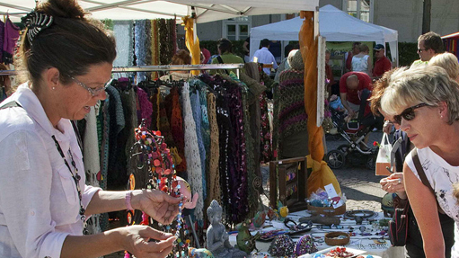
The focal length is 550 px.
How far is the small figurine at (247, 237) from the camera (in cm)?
318.6
